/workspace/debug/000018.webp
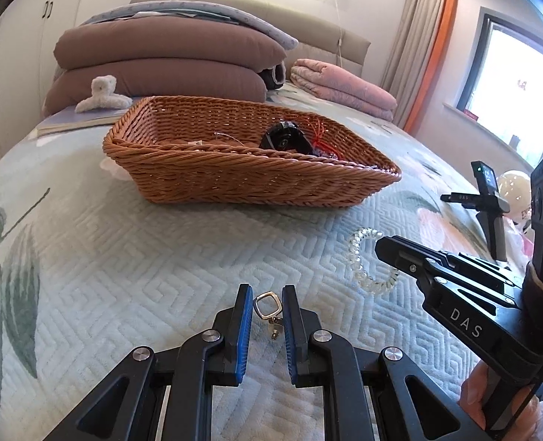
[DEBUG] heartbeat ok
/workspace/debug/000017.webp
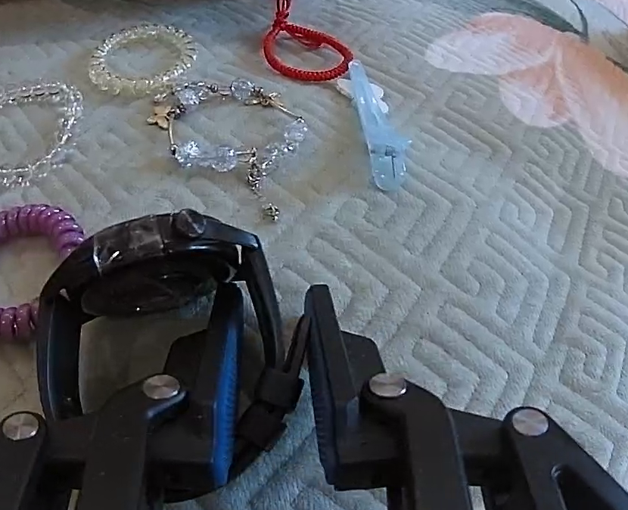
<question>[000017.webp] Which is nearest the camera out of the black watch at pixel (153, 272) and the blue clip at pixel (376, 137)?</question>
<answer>the black watch</answer>
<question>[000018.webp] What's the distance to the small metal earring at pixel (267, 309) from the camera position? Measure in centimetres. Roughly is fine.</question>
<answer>14 cm</answer>
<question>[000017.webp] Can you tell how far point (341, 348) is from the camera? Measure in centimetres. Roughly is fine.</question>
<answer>10 cm</answer>
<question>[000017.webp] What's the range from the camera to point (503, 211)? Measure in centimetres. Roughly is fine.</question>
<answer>17 cm</answer>
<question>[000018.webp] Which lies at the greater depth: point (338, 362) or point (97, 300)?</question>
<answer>point (97, 300)</answer>
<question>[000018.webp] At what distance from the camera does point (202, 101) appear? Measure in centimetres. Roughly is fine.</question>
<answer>27 cm</answer>
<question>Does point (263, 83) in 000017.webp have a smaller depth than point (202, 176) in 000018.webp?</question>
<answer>no</answer>
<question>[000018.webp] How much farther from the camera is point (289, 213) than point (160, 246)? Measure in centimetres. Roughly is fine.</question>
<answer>7 cm</answer>
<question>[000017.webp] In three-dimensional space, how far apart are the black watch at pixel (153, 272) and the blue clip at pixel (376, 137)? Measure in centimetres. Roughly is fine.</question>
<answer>11 cm</answer>
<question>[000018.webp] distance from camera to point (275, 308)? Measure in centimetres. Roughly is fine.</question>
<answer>14 cm</answer>
